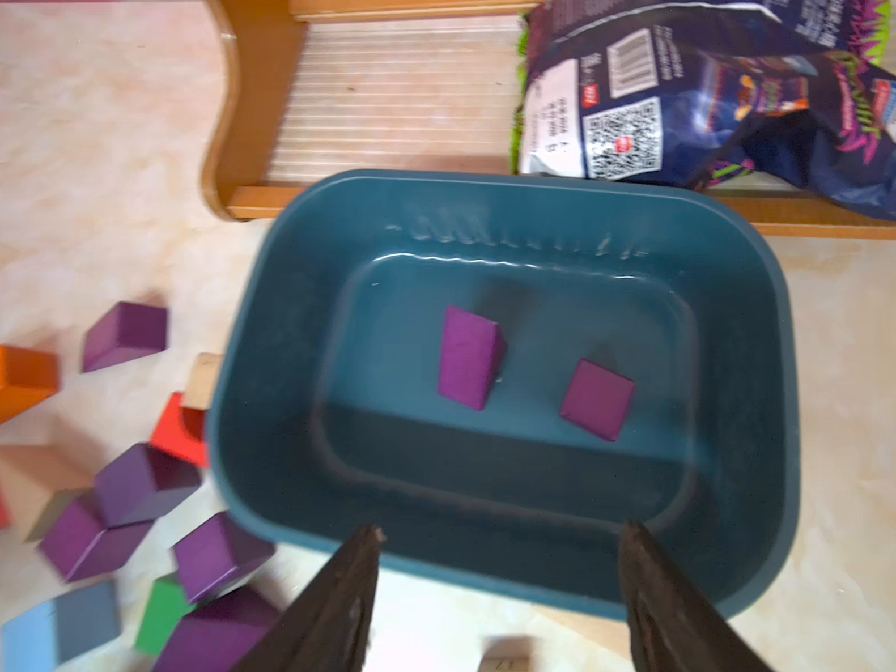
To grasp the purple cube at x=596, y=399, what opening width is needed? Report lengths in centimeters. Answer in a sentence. The purple cube at x=596, y=399 is roughly 3.0 cm across.
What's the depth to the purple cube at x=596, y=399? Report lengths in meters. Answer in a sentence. In this image, the depth of the purple cube at x=596, y=399 is roughly 0.187 m.
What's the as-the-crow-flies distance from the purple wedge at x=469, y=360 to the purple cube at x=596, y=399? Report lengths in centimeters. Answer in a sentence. The purple wedge at x=469, y=360 and the purple cube at x=596, y=399 are 6.7 cm apart.
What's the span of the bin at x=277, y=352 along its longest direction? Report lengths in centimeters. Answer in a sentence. Based on the photo, the length of the bin at x=277, y=352 is estimated at 24.5 cm.
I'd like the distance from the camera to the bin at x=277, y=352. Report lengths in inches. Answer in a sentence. The distance between the lens and the bin at x=277, y=352 is 8.0 in.
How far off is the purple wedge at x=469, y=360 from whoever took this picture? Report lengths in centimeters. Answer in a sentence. Measured from the camera, the purple wedge at x=469, y=360 is 20.3 cm away.
